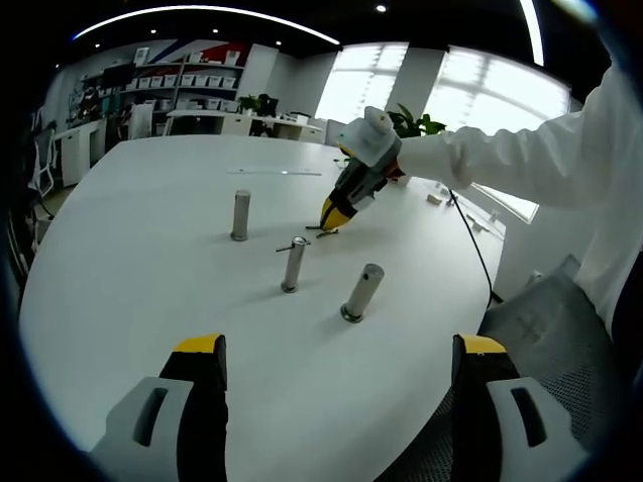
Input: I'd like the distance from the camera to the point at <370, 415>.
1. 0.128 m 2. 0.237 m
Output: 1
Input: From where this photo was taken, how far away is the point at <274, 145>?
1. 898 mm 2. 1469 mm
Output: 1
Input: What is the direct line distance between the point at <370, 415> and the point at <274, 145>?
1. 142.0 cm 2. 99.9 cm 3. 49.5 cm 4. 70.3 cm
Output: 2
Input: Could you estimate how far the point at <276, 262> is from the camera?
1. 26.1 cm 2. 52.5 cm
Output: 1
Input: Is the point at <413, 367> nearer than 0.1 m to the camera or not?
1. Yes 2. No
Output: 2
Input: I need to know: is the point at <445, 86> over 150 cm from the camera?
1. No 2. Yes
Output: 2
